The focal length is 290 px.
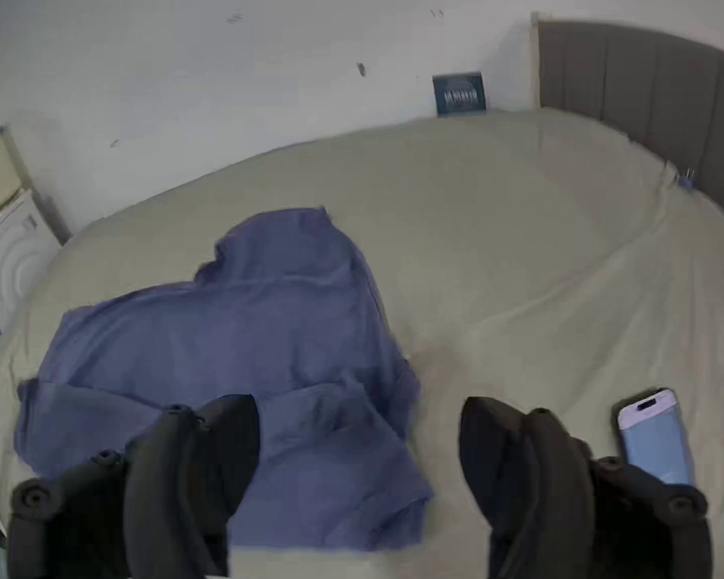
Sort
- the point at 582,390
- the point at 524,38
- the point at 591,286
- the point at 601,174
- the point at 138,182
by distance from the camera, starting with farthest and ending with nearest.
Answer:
the point at 138,182, the point at 524,38, the point at 601,174, the point at 591,286, the point at 582,390

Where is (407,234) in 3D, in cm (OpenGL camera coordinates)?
(6.2, 7.3, -38.0)

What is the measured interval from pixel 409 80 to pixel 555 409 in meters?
0.958

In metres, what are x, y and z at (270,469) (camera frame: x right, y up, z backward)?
(-0.071, -0.142, -0.191)

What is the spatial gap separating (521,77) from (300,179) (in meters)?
0.869

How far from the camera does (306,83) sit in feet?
2.441

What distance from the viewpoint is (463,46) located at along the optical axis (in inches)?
26.32

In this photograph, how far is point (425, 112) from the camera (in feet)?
2.736

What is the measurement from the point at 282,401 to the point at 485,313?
0.675ft

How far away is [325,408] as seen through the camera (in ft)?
0.731

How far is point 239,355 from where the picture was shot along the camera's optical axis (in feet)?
0.936

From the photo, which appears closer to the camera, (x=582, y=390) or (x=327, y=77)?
(x=582, y=390)

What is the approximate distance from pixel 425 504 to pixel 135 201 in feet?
4.529

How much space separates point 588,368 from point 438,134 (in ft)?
2.265

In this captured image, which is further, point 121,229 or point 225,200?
point 121,229

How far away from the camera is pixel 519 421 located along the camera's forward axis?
74 mm

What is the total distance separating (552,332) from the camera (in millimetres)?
234

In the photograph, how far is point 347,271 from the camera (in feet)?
1.114

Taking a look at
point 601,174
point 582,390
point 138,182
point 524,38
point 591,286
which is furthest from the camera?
point 138,182

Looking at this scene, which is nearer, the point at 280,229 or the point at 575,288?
the point at 575,288

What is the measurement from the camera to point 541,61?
0.595m

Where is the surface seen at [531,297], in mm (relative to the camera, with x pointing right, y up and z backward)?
(175, -11, -265)

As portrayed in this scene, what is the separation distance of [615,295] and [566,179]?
26.3 cm
